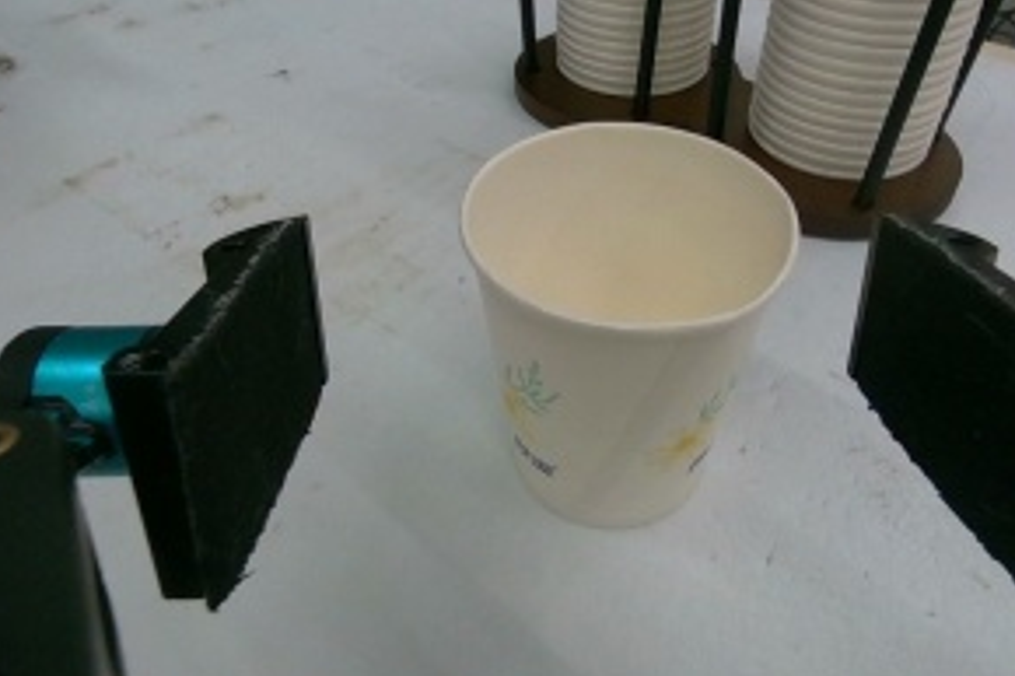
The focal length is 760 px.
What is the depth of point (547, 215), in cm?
18.5
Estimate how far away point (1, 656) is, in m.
0.04
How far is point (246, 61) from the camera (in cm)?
40.1
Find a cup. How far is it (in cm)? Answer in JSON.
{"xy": [628, 345], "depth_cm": 14.0}
